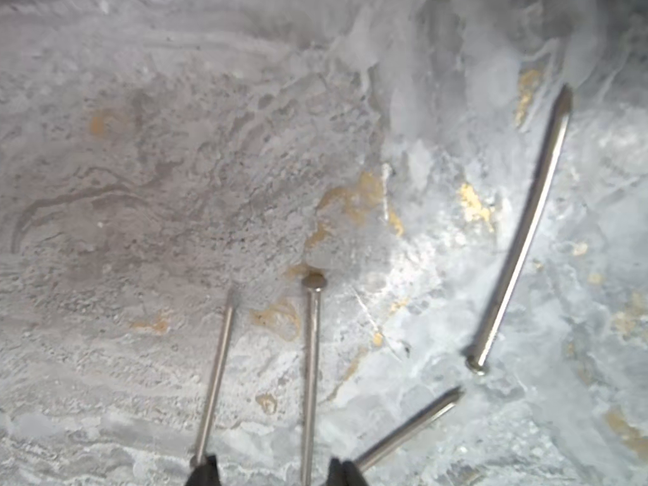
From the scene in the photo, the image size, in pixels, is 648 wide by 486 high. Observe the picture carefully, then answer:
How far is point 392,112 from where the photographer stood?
0.11 meters

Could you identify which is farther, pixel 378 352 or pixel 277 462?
pixel 277 462

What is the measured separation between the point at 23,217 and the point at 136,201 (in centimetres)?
3.9

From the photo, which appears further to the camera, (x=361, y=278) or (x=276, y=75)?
(x=361, y=278)

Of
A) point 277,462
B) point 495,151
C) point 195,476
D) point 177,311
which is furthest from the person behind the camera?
point 277,462

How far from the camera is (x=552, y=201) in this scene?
0.12 meters

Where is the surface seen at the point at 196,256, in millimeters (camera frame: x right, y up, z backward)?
(-39, -4, -125)

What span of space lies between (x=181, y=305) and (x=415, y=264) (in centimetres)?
7.3

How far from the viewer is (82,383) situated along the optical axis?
0.489 ft

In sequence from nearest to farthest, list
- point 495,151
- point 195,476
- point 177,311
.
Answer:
point 195,476, point 495,151, point 177,311

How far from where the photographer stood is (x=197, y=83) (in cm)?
10.4

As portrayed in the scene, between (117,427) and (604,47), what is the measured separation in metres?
0.19

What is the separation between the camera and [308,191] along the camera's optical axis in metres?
0.12

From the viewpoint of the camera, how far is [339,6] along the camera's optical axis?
9.7cm

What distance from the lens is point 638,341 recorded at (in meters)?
0.13

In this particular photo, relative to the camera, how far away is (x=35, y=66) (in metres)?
0.10

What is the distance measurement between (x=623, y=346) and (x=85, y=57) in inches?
6.51

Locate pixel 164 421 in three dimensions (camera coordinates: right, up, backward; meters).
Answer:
(-0.061, -0.063, -0.155)

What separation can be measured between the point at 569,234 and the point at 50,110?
142 millimetres

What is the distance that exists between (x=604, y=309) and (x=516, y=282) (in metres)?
0.03

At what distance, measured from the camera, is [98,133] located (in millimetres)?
110

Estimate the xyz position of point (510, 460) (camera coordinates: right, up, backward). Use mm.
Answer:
(61, -69, -153)
